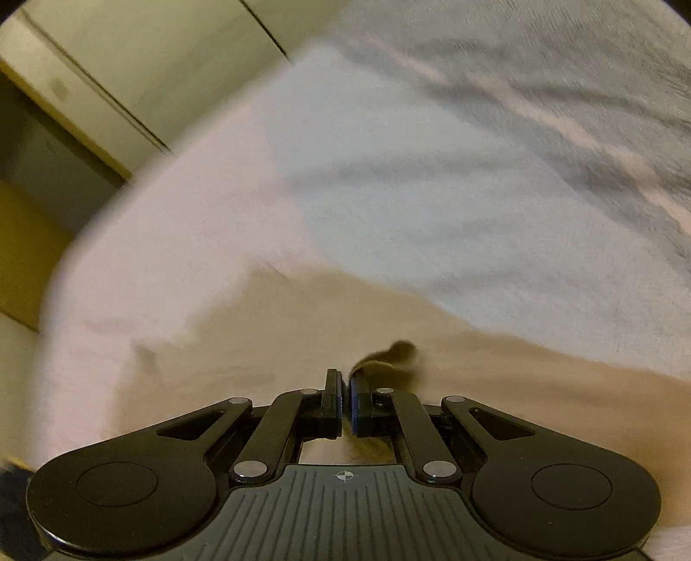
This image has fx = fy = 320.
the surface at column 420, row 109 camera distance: 29.7 cm
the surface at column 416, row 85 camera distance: 31.4 cm
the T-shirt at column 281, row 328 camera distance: 26.9 cm
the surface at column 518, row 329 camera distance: 17.6 cm
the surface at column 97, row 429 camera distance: 38.1 cm
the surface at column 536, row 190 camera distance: 20.3 cm
